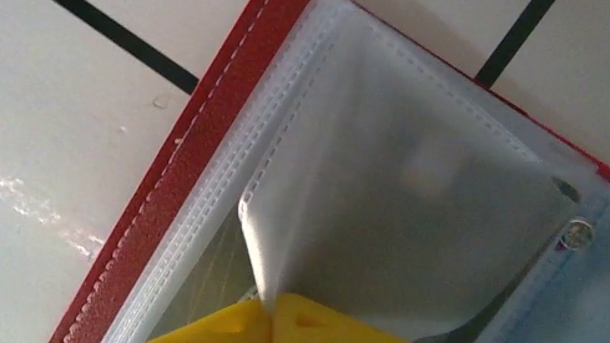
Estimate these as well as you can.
Lateral offset, tool tip to the red card holder seen at [165, 195]? left by 2.1 cm
Please tell me how far I should go up or down in the end effector's frame to center on the red card holder seen at [165, 195]. up by 1.8 cm
Tell me the along-axis distance from the gripper's tips to the red card holder seen at [165, 195]. roughly 1.7 cm
